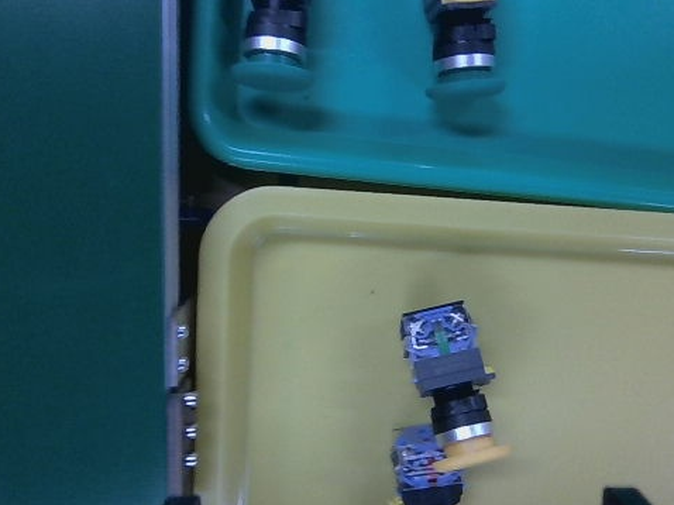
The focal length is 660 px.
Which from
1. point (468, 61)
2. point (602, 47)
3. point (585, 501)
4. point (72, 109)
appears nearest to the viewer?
point (72, 109)

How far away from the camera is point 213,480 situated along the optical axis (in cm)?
33.0

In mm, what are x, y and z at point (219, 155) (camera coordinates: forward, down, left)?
(317, -46, 56)

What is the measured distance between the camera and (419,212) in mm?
319

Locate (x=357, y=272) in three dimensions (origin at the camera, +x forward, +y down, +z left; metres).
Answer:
(0.347, 0.011, -0.011)

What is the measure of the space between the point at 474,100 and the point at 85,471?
0.255 m

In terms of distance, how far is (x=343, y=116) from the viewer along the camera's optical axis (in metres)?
0.337

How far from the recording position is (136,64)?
10.31 inches

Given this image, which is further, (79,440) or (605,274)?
(605,274)

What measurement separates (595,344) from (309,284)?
160mm

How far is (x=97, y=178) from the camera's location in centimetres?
26.8

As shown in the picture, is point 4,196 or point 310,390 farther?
point 310,390

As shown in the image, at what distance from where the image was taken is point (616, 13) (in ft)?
1.092

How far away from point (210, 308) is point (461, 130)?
6.13 inches

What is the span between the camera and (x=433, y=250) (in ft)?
1.135

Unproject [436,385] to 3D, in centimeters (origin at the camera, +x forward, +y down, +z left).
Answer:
(31.5, 6.5, -4.8)

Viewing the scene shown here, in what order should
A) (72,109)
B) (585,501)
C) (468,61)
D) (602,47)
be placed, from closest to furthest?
(72,109) → (468,61) → (602,47) → (585,501)

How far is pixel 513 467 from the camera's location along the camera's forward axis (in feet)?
1.195

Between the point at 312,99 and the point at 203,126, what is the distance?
0.058 metres

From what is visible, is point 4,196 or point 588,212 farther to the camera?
point 588,212

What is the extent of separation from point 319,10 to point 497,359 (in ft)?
0.672

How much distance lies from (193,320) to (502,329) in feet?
0.535

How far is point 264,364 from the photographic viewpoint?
35.3 cm
